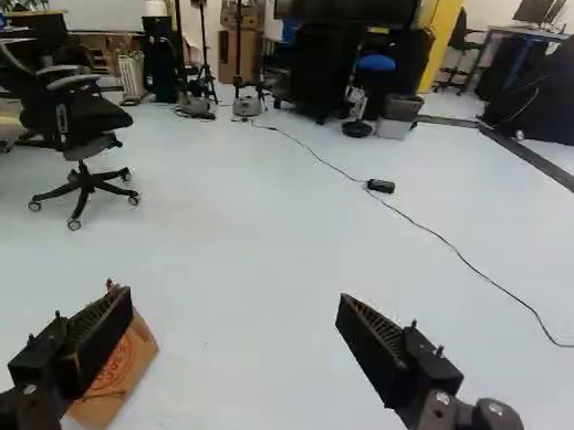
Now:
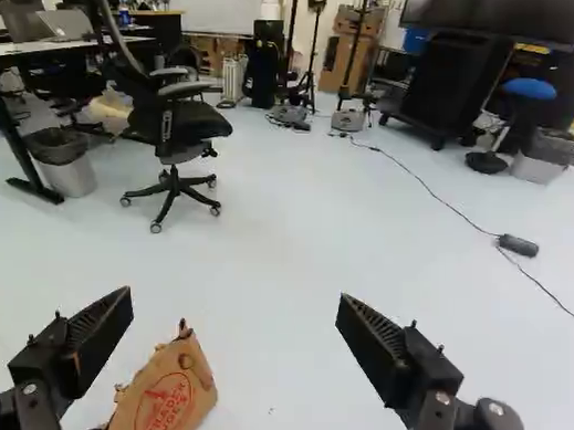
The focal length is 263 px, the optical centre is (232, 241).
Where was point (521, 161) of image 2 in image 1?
[381, 124]
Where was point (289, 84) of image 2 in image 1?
[189, 78]
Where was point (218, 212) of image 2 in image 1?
[136, 201]
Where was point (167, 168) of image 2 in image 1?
[75, 166]
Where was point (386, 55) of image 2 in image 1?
[272, 46]
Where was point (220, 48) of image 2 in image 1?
[114, 46]
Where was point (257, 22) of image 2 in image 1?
[145, 19]
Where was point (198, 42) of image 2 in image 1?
[88, 41]
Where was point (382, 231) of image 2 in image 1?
[281, 193]
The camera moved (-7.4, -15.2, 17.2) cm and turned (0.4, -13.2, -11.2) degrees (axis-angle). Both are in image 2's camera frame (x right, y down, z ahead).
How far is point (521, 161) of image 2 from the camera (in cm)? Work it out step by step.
In image 1: (381, 124)
Lens distortion: too large to triangulate
Depth ≈ 206.2 cm
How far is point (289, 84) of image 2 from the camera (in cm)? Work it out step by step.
In image 1: (189, 78)
Lens distortion: small
Without the rotation = (189, 78) rotated by (-0.4, 13.2, 11.2) degrees = (282, 81)
Shift in x = 282 - 289 = -7 px, too small to triangulate
Depth ≈ 375.9 cm
